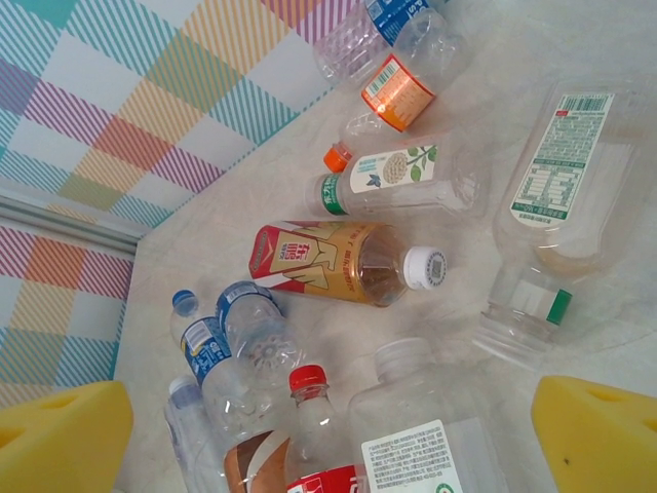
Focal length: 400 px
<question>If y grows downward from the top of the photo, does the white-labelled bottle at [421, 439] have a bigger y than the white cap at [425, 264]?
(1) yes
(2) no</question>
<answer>1</answer>
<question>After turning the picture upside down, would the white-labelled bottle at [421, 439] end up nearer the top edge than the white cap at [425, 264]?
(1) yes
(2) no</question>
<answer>1</answer>
